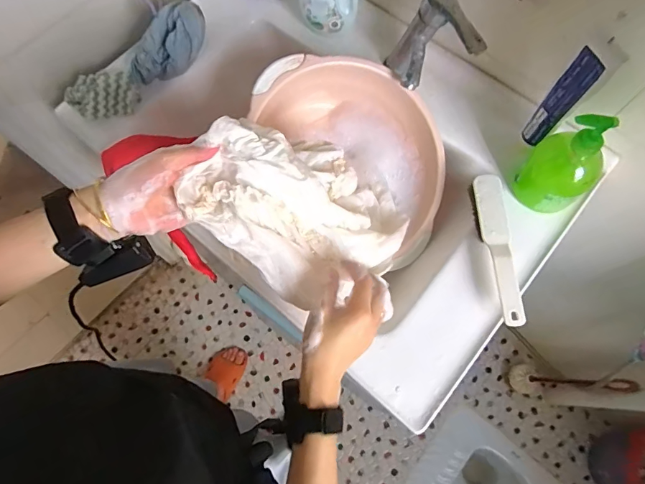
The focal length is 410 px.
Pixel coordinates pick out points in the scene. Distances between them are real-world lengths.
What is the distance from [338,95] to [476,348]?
1.427ft

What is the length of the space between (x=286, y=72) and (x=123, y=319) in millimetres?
1078

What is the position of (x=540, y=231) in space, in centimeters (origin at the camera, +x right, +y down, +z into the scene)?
(30.1, -1.4, 57.0)

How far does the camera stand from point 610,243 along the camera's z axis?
0.723 meters

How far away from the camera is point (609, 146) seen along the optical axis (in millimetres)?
578

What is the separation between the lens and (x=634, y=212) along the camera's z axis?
2.125 feet

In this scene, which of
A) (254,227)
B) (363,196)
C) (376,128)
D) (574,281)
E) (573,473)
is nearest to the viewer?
(254,227)

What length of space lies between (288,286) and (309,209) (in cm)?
8.7

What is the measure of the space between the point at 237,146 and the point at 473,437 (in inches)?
46.86

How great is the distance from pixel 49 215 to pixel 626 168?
716 millimetres

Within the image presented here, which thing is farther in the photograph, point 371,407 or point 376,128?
point 371,407

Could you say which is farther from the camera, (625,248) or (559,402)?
(559,402)

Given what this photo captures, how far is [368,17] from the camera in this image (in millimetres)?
659

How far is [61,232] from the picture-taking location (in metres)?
0.361

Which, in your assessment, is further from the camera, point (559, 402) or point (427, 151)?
point (559, 402)

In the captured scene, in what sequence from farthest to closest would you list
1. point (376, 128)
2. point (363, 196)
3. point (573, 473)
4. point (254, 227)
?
1. point (573, 473)
2. point (376, 128)
3. point (363, 196)
4. point (254, 227)

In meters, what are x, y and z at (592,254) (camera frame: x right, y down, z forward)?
(0.501, 0.023, 0.766)

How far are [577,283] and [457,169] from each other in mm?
425

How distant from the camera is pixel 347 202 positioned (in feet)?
1.844

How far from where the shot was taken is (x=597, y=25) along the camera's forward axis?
1.547 ft

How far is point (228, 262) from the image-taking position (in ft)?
4.502

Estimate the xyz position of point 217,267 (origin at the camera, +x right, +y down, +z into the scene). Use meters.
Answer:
(-0.349, 0.085, 1.372)

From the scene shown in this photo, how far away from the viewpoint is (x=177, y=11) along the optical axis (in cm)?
62.7
